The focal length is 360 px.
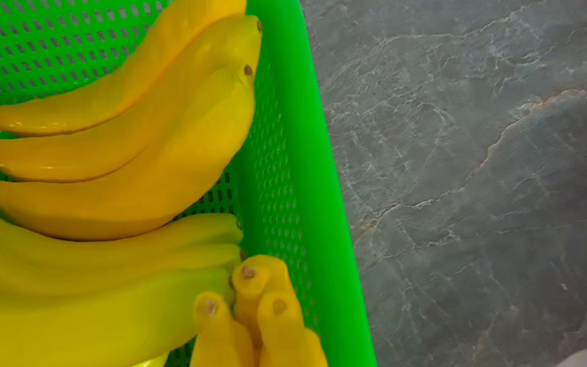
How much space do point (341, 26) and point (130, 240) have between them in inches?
9.08

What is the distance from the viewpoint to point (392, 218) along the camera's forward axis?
10.35 inches

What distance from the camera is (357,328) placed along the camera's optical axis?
141 millimetres

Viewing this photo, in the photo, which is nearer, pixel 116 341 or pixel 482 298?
pixel 116 341

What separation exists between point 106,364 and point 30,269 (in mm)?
66

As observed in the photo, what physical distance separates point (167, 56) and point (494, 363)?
0.860 ft

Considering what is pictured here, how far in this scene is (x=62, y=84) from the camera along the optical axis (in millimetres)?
234

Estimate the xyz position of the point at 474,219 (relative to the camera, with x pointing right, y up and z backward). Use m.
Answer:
(0.124, -0.026, -0.269)

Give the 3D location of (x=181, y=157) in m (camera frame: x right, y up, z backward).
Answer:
(-0.051, 0.011, -0.160)

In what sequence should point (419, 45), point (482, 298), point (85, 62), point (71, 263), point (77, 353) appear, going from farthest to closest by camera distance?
point (419, 45), point (482, 298), point (85, 62), point (71, 263), point (77, 353)

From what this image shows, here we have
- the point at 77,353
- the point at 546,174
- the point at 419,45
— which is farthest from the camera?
the point at 419,45

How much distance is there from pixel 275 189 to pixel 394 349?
5.23 inches

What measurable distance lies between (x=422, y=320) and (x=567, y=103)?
0.195 meters

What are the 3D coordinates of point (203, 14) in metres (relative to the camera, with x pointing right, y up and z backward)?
(-0.043, 0.072, -0.171)

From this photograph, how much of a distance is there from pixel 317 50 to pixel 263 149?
137mm

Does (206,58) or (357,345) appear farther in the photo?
(206,58)

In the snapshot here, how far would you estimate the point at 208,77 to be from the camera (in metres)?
0.158

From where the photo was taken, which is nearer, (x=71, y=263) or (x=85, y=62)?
(x=71, y=263)

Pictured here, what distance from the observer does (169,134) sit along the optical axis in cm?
16.4

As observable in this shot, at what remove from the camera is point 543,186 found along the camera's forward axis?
0.283m

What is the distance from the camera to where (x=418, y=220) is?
265 millimetres

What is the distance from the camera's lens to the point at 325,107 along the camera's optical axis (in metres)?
0.287

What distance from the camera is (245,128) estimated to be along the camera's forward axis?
157 mm
